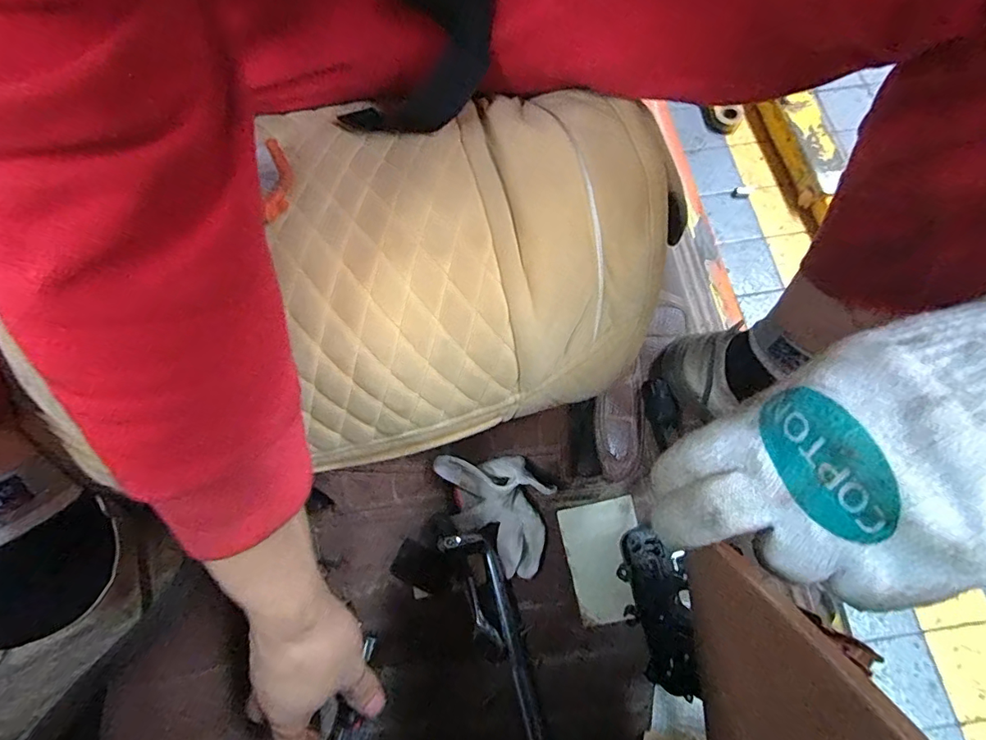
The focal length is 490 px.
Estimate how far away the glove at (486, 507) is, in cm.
49.5
